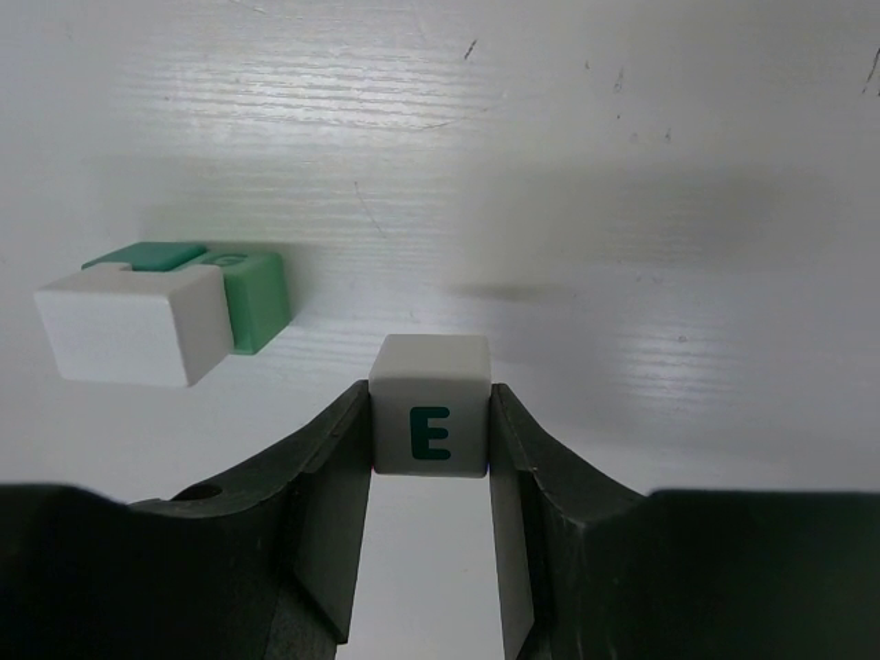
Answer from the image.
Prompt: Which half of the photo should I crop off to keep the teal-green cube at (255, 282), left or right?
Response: right

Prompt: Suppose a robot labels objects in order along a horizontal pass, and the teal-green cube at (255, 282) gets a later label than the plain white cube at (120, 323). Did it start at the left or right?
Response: left

